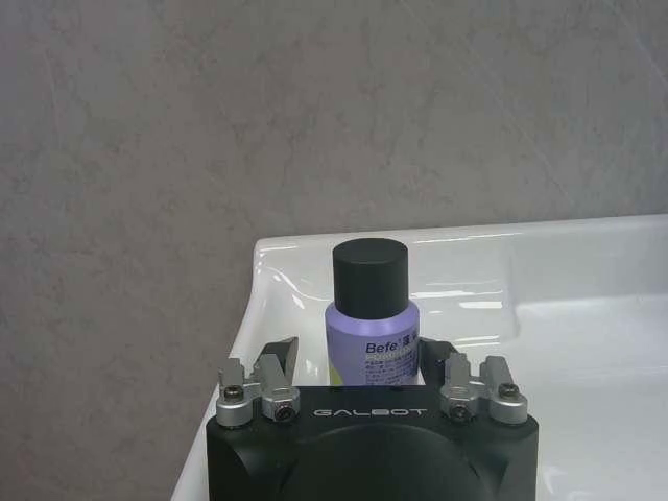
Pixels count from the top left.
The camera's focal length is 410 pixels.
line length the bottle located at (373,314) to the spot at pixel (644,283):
31 cm.
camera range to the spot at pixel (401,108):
33 cm.
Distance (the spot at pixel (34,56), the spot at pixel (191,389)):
33 cm.
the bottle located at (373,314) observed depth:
18 cm.
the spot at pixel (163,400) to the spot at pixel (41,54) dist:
34 cm.
